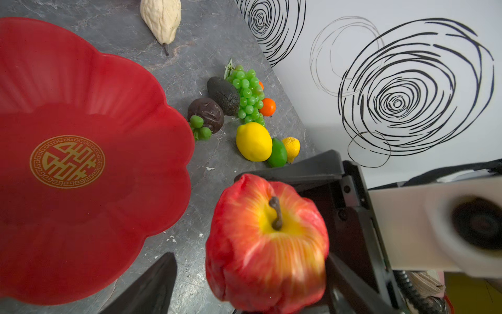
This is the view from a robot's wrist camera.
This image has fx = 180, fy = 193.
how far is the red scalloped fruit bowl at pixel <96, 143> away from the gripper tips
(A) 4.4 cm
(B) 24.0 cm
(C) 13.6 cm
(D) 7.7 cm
B
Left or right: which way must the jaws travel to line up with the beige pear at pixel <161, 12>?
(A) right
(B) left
B
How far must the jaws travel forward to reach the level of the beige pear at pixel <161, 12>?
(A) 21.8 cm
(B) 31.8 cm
B
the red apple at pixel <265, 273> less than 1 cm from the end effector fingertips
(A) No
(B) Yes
A
